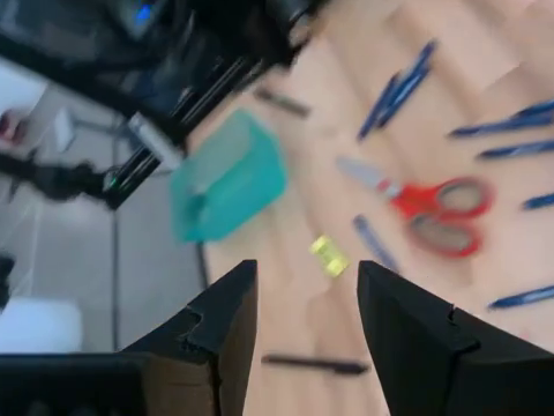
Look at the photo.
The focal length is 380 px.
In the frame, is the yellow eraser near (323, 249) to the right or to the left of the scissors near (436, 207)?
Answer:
left
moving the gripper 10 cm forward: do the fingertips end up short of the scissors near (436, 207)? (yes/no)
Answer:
yes
